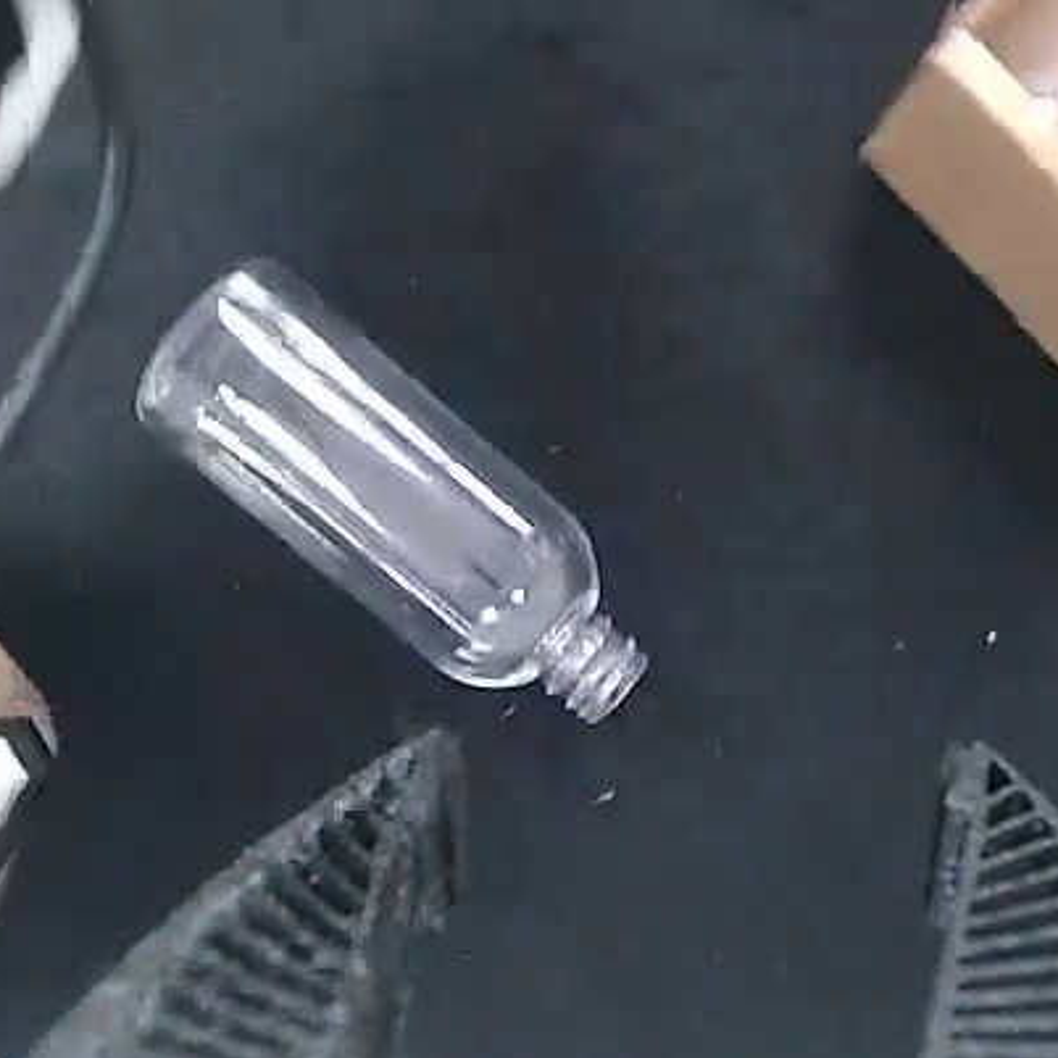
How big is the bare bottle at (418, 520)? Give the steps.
Physical size ≈ 12.2 cm
Edge pixels: (179, 316), (626, 697)
Size in pixels = √((626 - 179)² + (697 - 316)²) = 587 px
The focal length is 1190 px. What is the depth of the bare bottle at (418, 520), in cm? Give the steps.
Distance = focal length · physical size / size in pixels = 1190 · 12.2 / 587 = 24.7 cm
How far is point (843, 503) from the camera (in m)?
0.263
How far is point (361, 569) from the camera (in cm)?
24.9
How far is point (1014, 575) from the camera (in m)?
0.264
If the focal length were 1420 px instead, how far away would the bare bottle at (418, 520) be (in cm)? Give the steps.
Distance = focal length · physical size / size in pixels = 1420 · 12.2 / 587 = 29.5 cm
